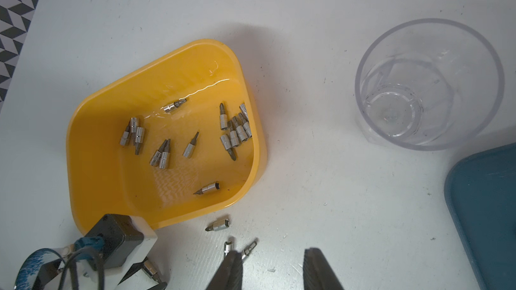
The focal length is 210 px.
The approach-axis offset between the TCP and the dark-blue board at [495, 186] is 3.5 inches.
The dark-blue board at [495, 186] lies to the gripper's right.
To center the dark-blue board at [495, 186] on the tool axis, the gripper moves 8.4 inches right and 1.4 inches down.
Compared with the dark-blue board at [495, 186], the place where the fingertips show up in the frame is lower.
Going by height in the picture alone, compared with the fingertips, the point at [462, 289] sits lower.
